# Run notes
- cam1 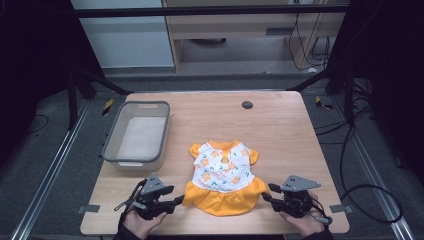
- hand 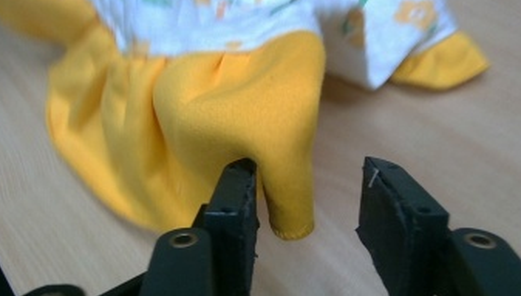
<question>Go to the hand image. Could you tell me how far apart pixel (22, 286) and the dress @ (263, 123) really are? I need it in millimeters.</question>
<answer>140</answer>
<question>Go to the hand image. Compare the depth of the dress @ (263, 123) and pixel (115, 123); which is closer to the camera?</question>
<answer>dress @ (263, 123)</answer>
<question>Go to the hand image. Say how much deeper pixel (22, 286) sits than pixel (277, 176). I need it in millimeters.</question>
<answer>57</answer>
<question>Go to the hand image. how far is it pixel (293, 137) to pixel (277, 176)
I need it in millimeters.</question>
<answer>12</answer>
